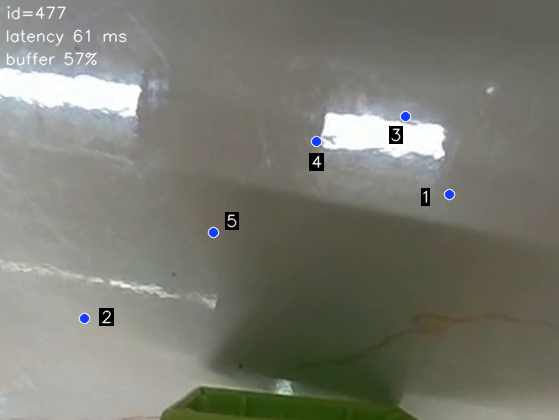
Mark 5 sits 0.083 m from the camera.
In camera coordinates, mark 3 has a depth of 0.068 m.
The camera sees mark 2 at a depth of 0.098 m.
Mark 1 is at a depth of 0.073 m.
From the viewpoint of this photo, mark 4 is 0.072 m away.
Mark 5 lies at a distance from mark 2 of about 0.029 m.
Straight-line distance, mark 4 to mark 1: 0.016 m.
